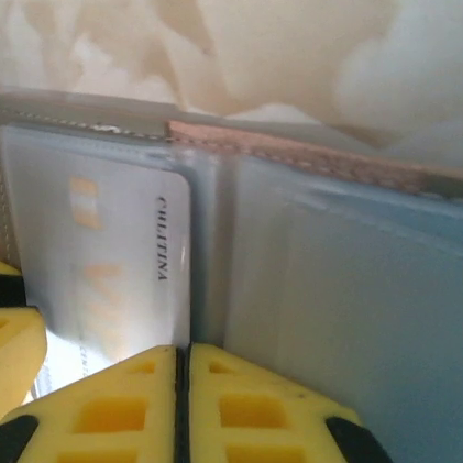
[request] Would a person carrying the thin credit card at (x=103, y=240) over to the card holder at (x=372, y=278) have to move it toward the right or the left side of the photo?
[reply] Right
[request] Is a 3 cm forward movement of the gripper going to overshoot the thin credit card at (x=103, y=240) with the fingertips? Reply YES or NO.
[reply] YES
